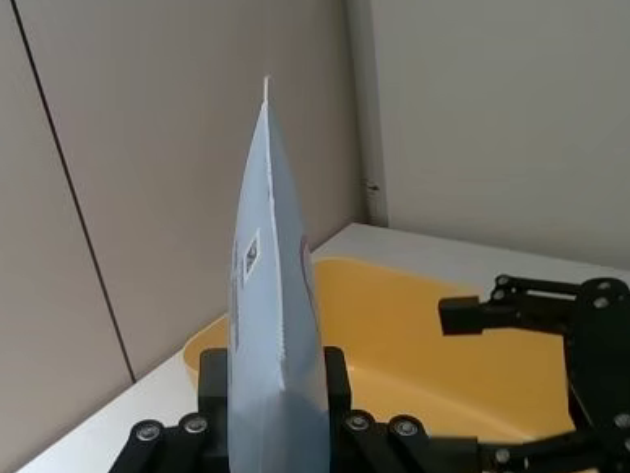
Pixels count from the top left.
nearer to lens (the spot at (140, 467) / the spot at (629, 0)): The spot at (140, 467)
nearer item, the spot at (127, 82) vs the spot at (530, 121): The spot at (127, 82)
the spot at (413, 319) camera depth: 57.0 centimetres
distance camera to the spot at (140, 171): 61.3 centimetres
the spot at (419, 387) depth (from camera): 58.8 centimetres
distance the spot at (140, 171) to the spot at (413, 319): 29.2 centimetres
